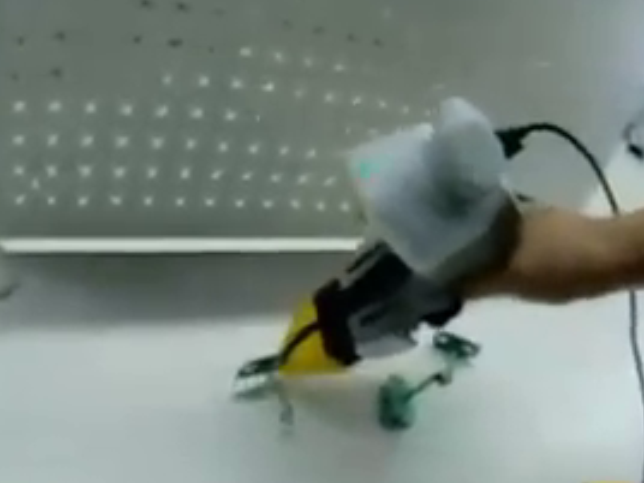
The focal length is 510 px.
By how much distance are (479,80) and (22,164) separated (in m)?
0.39

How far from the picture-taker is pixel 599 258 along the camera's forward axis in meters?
0.24

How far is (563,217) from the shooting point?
0.26 meters

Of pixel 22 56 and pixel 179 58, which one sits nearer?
pixel 22 56

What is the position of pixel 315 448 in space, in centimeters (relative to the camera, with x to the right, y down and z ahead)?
(-0.3, 13.3, 31.0)

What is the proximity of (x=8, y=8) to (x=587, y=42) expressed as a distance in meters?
0.53

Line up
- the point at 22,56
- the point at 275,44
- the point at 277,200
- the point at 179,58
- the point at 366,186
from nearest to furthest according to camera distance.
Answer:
the point at 366,186 < the point at 22,56 < the point at 179,58 < the point at 275,44 < the point at 277,200

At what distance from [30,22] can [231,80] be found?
15.0 centimetres

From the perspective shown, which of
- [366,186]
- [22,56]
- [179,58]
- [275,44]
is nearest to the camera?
[366,186]

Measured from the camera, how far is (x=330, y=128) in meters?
0.41

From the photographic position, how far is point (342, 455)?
31.2cm

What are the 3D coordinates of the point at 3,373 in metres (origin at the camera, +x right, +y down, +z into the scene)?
(-0.202, 0.084, 0.272)

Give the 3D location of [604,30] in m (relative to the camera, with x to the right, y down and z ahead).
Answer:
(0.314, -0.233, 0.465)

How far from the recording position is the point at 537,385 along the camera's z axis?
426 mm

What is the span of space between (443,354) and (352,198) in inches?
6.48

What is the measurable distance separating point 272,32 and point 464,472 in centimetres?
34.1

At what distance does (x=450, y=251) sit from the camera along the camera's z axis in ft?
0.79

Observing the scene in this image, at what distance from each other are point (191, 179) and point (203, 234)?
59 mm

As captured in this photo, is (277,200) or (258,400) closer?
(258,400)

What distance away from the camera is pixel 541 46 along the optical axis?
1.469 ft

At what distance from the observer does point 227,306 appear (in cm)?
39.2

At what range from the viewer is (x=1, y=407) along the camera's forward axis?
25.3 centimetres
